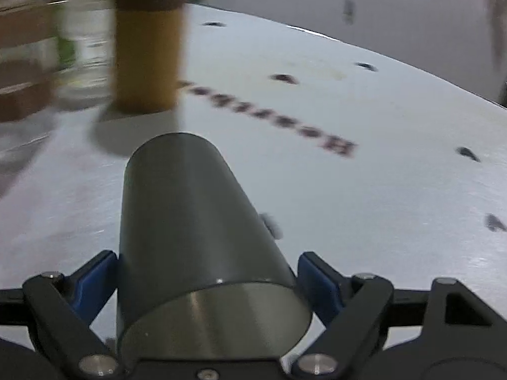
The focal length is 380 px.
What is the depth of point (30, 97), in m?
0.251
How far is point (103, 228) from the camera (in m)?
0.224
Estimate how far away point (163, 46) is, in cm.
29.5
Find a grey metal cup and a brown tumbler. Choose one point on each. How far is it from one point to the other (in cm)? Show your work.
Grey metal cup: at (187, 219), depth ≈ 11.7 cm
Brown tumbler: at (148, 0), depth ≈ 26.5 cm
Gap across the image ≈ 15.1 cm
Depth gap = 26.5 - 11.7 = 14.8 cm
Straight-line distance = sqrt(gap across the image^2 + depth gap^2) = sqrt(15.1^2 + 14.8^2) = 21.1 cm
